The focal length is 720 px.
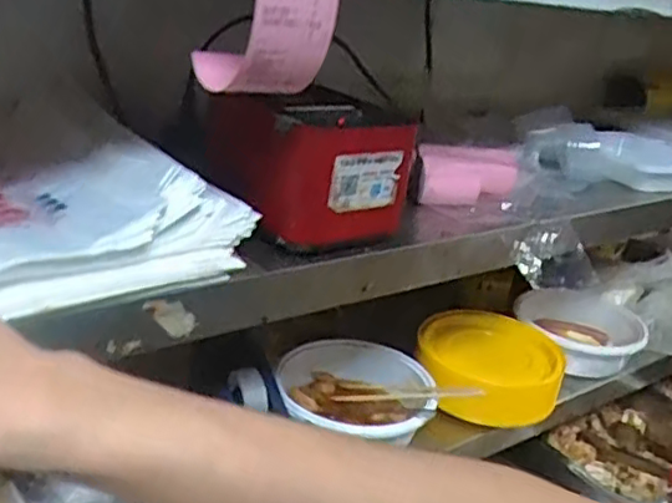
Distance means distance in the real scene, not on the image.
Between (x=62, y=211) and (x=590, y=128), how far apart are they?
0.64 meters

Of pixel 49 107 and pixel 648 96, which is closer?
pixel 49 107

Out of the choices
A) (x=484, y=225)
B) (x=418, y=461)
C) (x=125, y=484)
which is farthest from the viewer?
(x=484, y=225)

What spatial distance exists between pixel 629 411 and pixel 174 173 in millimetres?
830

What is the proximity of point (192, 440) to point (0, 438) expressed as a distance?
70 millimetres

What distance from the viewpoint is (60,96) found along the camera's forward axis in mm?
633

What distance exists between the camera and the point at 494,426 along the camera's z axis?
2.577 feet

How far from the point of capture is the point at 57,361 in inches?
11.31

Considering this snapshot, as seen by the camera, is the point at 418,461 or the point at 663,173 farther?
the point at 663,173

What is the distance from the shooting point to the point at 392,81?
37.76 inches

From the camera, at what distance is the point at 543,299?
1.00 metres

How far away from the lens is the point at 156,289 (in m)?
0.47

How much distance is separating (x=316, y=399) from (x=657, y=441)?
21.19 inches

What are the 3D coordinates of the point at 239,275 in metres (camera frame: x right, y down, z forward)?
(-0.068, 0.017, 0.507)

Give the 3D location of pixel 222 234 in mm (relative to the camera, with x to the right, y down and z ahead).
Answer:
(-81, -12, 512)

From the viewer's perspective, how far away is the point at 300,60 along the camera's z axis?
449 millimetres

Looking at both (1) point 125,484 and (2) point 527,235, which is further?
(2) point 527,235

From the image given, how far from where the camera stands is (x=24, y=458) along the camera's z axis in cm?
26.3

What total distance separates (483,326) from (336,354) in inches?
7.91

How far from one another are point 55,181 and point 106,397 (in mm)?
289

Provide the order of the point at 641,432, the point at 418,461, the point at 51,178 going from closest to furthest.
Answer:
the point at 418,461 → the point at 51,178 → the point at 641,432

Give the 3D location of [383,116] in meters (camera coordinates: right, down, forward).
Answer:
(0.045, -0.126, 0.666)

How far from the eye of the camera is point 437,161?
71.0cm
